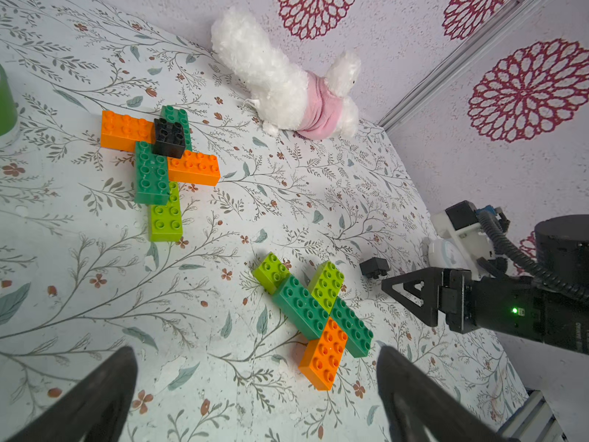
The camera sees the surface at (465, 375) at a depth of 481 mm.
From the viewpoint of this photo, the surface at (81, 128) is 252 mm away.
Seen from the camera, of the surface at (548, 394) and the surface at (243, 315) the further one is the surface at (548, 394).
Between the surface at (264, 424) and the surface at (217, 101), the one that lies farther from the camera is the surface at (217, 101).
